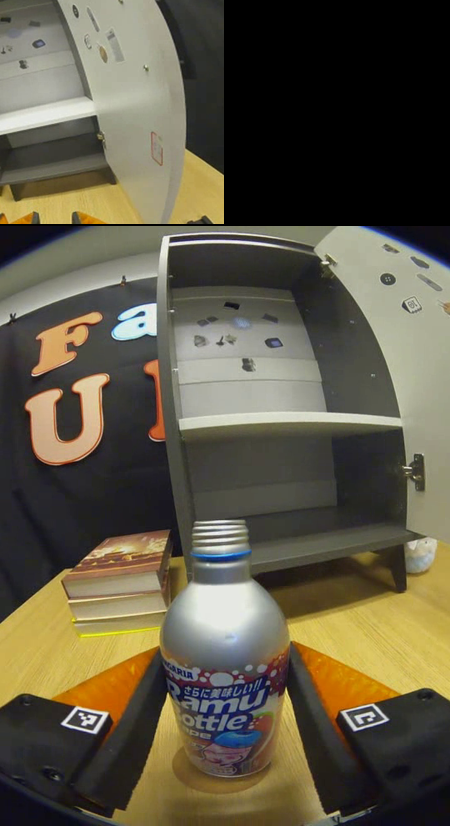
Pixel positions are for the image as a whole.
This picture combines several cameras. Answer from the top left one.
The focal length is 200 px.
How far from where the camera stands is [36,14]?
765 millimetres

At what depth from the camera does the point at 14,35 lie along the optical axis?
0.758 metres

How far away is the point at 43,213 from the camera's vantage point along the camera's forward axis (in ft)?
1.789

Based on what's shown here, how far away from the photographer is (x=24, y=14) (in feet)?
2.436

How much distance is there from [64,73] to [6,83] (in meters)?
0.275

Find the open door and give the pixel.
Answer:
(134, 90)

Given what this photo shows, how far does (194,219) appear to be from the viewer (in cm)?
46.4

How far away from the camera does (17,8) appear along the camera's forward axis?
2.353 ft

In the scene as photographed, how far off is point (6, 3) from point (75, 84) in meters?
0.572

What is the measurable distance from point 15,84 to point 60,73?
0.694 feet

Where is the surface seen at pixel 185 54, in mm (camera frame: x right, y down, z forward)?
(454, -388, 1023)

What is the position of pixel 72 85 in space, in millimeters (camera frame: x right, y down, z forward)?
(-180, -146, 925)

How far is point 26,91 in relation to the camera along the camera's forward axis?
0.857 meters

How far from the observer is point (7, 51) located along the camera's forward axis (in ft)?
2.522
